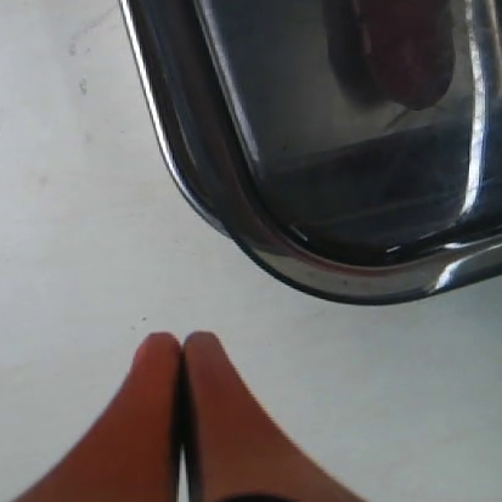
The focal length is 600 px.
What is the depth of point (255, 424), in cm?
8.2
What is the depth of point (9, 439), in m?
0.235
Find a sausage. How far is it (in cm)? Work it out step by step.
Position in the image: (402, 40)
Edges: (362, 34), (451, 28)
Size in pixels = sqrt((451 - 362)^2 + (34 - 28)^2) = 89 px
Real size ≈ 3.1 cm
Depth = focal length * real size / size in pixels = 600 * 3.1 / 89 = 20.9 cm
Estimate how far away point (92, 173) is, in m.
0.215
